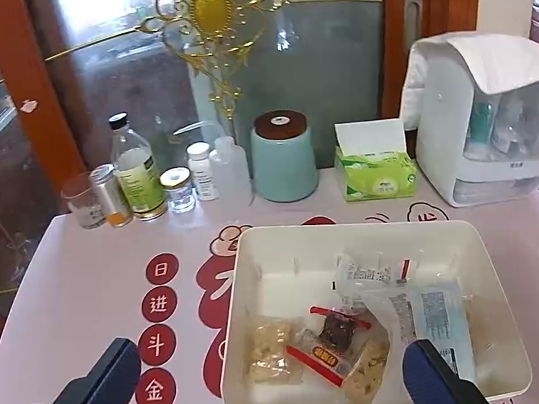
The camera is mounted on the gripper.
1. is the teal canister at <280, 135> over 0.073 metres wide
yes
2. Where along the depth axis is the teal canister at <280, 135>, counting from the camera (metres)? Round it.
0.53 metres
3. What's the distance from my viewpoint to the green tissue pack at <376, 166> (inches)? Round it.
22 inches
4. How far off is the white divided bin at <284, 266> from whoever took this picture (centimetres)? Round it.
48 centimetres
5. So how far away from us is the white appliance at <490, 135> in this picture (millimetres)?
466 millimetres
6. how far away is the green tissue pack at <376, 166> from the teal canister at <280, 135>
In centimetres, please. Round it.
17 centimetres
